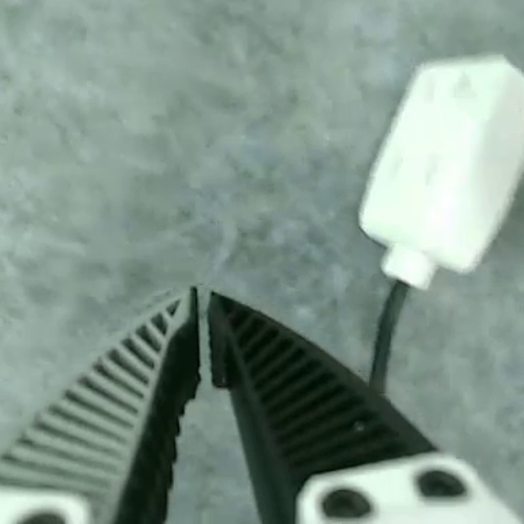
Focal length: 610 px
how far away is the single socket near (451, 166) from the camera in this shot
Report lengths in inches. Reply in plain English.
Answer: 5.9 inches from the camera.
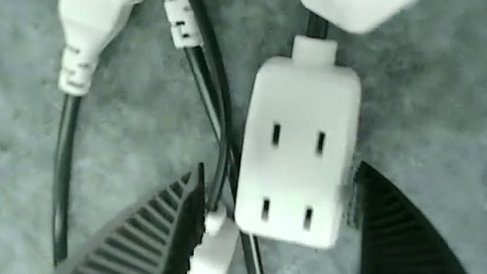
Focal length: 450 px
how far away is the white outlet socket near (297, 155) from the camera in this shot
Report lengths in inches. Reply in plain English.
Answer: 4.7 inches from the camera.
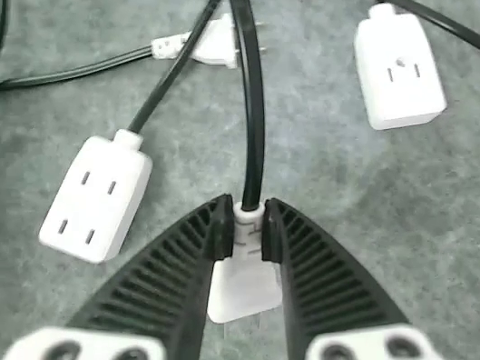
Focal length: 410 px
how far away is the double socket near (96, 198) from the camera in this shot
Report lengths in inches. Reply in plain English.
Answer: 6.7 inches from the camera.
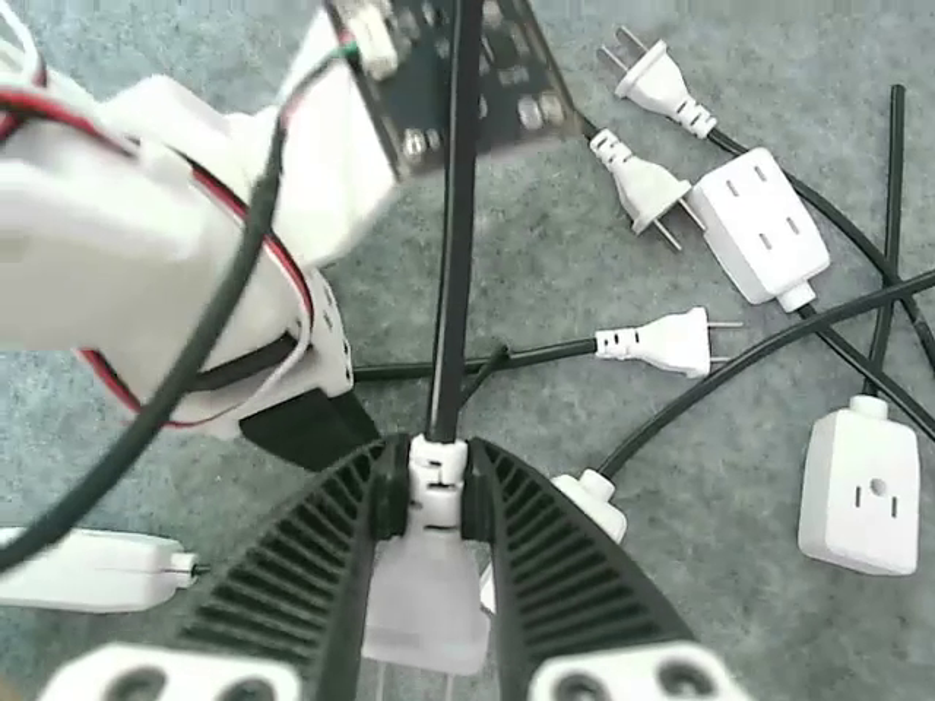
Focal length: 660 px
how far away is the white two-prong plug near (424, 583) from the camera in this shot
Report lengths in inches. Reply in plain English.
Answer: 5.0 inches from the camera.
